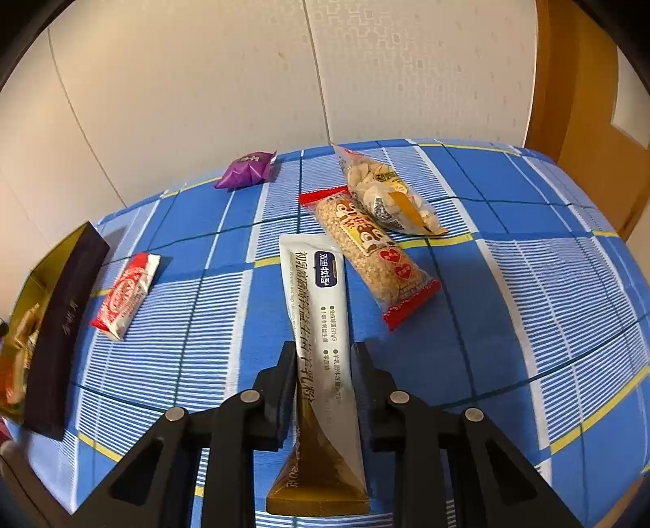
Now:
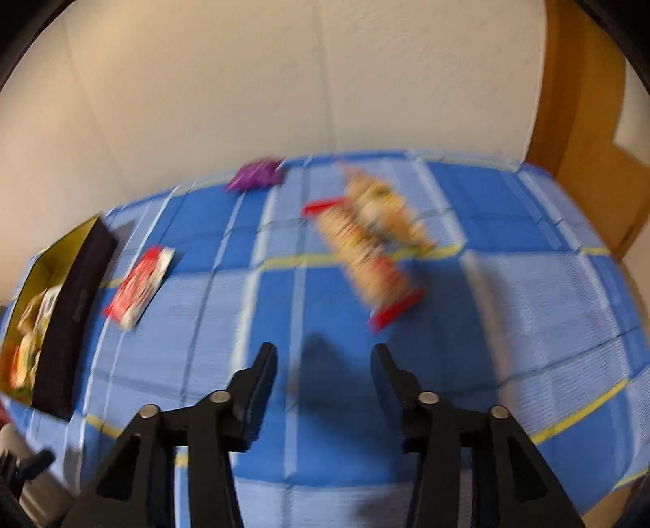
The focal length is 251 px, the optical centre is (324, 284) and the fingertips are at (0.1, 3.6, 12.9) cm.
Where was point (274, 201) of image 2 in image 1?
[266, 197]
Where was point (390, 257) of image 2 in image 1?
[397, 248]
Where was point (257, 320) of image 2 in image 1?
[250, 325]
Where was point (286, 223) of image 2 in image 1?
[279, 219]
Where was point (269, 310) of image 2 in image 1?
[263, 313]
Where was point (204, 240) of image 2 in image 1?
[194, 242]
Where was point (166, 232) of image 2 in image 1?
[155, 236]
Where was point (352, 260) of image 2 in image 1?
[356, 252]
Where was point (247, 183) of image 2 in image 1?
[237, 180]
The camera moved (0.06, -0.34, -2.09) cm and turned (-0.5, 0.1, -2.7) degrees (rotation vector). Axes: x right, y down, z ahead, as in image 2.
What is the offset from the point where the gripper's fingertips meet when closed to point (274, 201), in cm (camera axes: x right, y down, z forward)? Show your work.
In image 1: (266, 197)
Lens distortion: small
Without the rotation = (266, 197) rotated by (0.5, -0.1, 2.7) degrees = (270, 192)
Parallax in y = 192 - 201 = -9 px, too small to triangulate
Depth by eye ≈ 26.4 cm
Right of the camera ≈ -5.5 cm
Down from the camera ≈ -9.2 cm
From the fingertips = (right, down, depth) - fingertips = (-5.5, -9.2, 26.4) - (0.1, 3.6, 12.9) = (-5.6, -12.8, 13.5) cm
Would the fingertips close on that exact spot? no
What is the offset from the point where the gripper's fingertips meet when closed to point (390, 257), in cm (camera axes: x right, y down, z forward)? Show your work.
In image 1: (397, 248)
Lens distortion: small
Without the rotation = (397, 248) rotated by (0.5, -0.1, 2.7) degrees = (398, 249)
Parallax in x = 398 - 390 = 8 px, too small to triangulate
Depth by eye ≈ 19.9 cm
Right of the camera = (x - centre x) * depth / focal length = (390 - 324) * 19.9 / 251 = 5.2 cm
Down from the camera = (y - centre y) * depth / focal length = (257 - 284) * 19.9 / 251 = -2.1 cm
From the fingertips = (right, down, depth) - fingertips = (5.2, -2.1, 19.9) - (0.1, 3.6, 12.9) = (5.1, -5.7, 7.0) cm
Would the fingertips close on that exact spot? no
